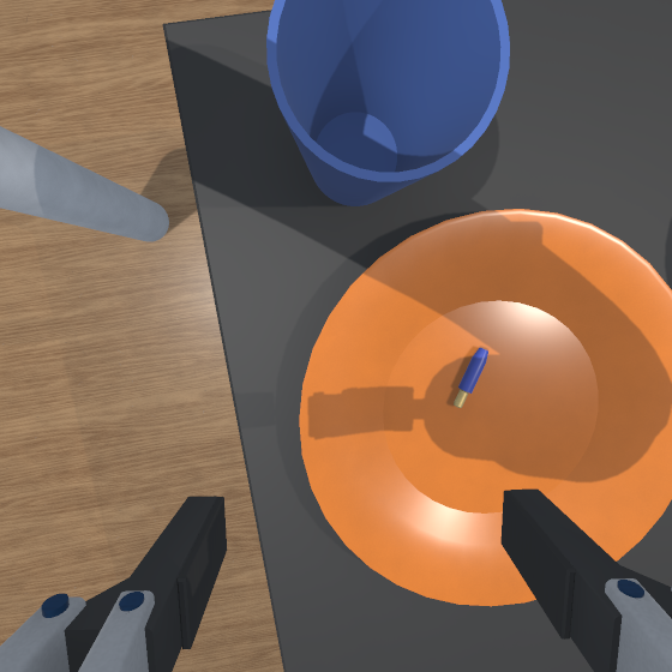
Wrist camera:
Which is farther from the spot the photo was taken from, the plug seen at <471, 376> or the spot at pixel <474, 46>?
=> The plug seen at <471, 376>
Camera distance of the plate seen at <523, 414> in m?
=> Approx. 0.259 metres
Depth estimate for the cup seen at <385, 87>, please. Give it in m.
=> Approx. 0.201 metres
In the actual world, the cup seen at <385, 87> is how far from the spot at pixel <357, 142> in m?
=> Approx. 0.035 metres
Straight-line distance, the plug seen at <471, 376> to the spot at pixel <609, 78> in m?
=> Approx. 0.188 metres
At what distance from the camera does the spot at pixel <609, 78> appear in m?
=> Approx. 0.238 metres
what depth is the spot at pixel <357, 142> at
Give it in m.
=> Approx. 0.232 metres
Give me the range from the camera to the spot at pixel <490, 397>. Give it in m.
=> Approx. 0.256 metres
